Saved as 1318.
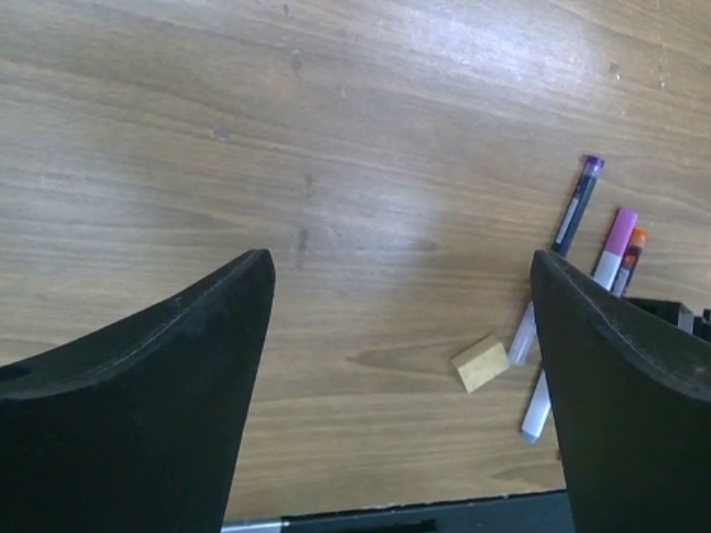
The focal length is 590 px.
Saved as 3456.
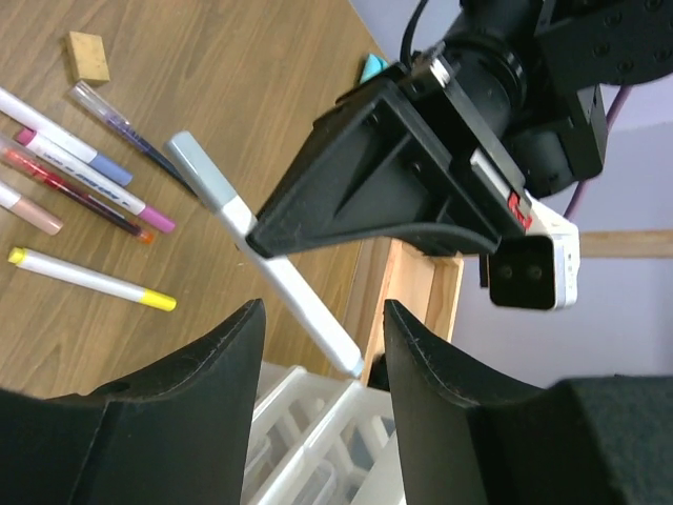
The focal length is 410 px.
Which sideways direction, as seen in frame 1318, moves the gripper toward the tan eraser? right
